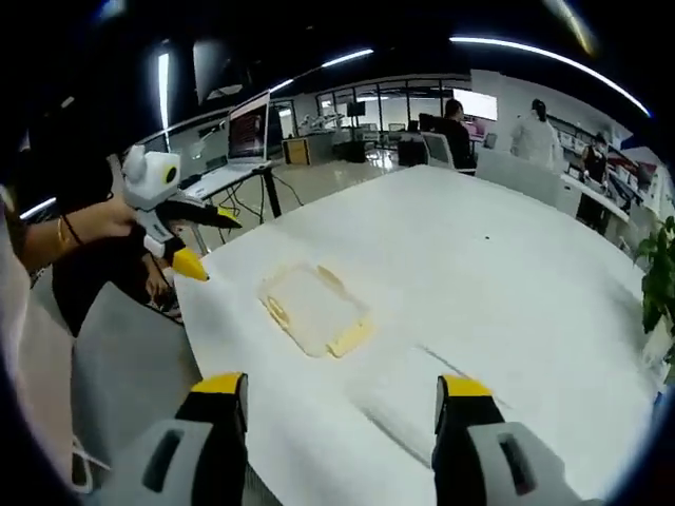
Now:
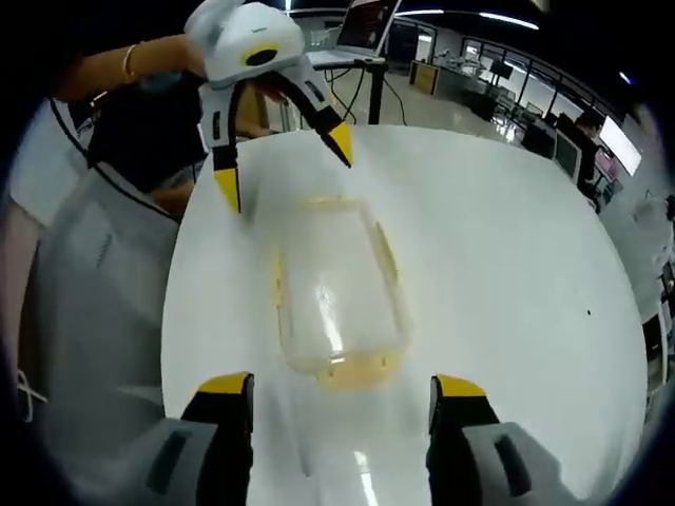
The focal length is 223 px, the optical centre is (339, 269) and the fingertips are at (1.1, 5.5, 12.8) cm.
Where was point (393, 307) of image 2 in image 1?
[350, 301]
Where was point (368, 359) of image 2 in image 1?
[352, 328]
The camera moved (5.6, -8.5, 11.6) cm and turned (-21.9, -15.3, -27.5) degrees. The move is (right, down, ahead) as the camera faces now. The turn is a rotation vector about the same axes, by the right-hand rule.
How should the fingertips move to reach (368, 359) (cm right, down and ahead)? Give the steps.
Same point in image 1: (352, 328)
Lens distortion: small
Without the rotation = (352, 328) rotated by (21.9, 15.3, 27.5) degrees = (402, 258)
Parallax in y = 258 - 359 = -101 px
Pixels from centre = 258 - 269 = -11 px
Depth = (focal length × move down - pixels from centre × move ahead) / parallax = (223 × (-8.5) - (-11) × 11.6) / (-101) = (-1895.5 - (-127.6)) / (-101) = -1767.9 / (-101) = 17.5 cm
Right of the camera ≈ 2.4 cm
Down from the camera ≈ 7.6 cm
From the fingertips = (right, down, depth) - fingertips = (2.4, 7.6, 17.5) - (1.1, 5.5, 12.8) = (1.3, 2.1, 4.7) cm
Between the fingers? no
